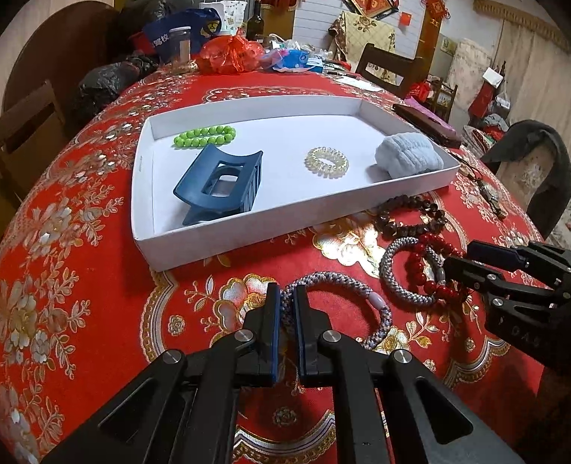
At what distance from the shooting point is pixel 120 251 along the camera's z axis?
0.137 meters

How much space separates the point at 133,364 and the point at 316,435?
4.07 inches

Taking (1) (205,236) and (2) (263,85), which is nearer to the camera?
(1) (205,236)

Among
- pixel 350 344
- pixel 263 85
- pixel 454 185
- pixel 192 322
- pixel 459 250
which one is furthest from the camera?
pixel 263 85

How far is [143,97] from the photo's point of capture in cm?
40.2

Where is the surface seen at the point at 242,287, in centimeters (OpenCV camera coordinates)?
(-2.6, 3.3, 13.2)

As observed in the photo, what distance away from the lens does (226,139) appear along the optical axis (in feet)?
0.768

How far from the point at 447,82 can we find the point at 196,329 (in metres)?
3.938

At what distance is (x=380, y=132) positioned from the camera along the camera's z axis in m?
0.314

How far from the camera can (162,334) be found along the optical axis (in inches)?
4.18

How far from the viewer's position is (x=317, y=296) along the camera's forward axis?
133mm

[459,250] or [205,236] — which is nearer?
[205,236]

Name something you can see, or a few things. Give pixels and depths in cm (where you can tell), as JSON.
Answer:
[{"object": "braided hair tie", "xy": [377, 311]}, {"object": "white tray", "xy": [281, 212], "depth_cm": 13.7}]

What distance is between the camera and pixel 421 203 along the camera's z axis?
0.197m

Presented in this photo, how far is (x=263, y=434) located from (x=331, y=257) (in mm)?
117

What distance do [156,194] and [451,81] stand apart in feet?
12.824

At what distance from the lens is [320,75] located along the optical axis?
62.4cm

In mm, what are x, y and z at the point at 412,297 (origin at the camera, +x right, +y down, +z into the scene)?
(82, 41, 128)
